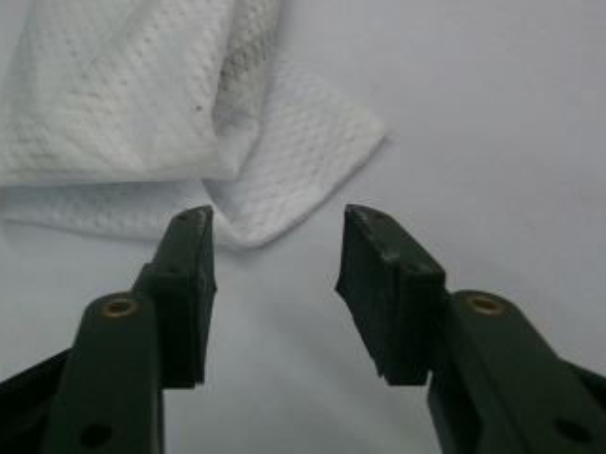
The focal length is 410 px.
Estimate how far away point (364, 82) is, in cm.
19.9
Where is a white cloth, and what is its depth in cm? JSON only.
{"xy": [161, 118], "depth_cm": 14.6}
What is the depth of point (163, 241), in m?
0.086
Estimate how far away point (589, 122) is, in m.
0.169
